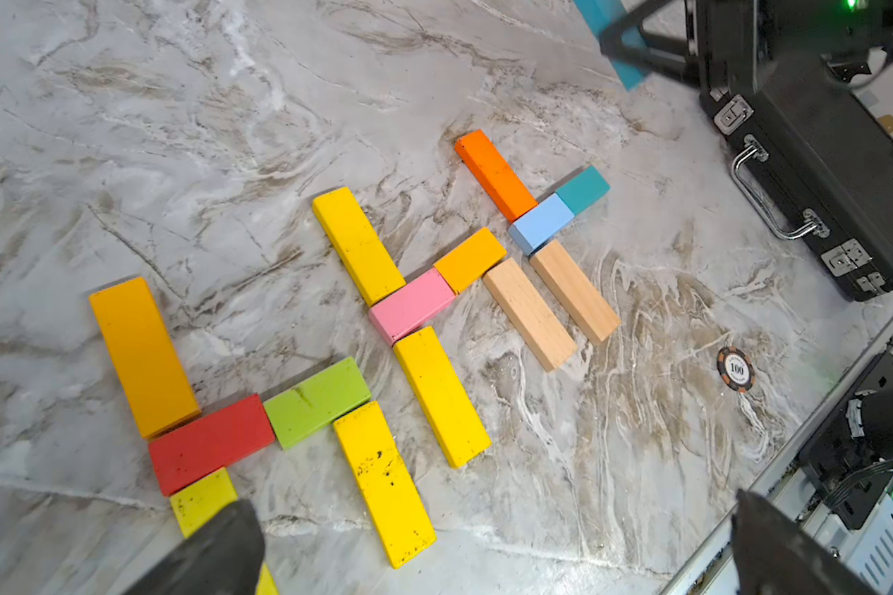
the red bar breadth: 0.03 m.
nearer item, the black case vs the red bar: The red bar.
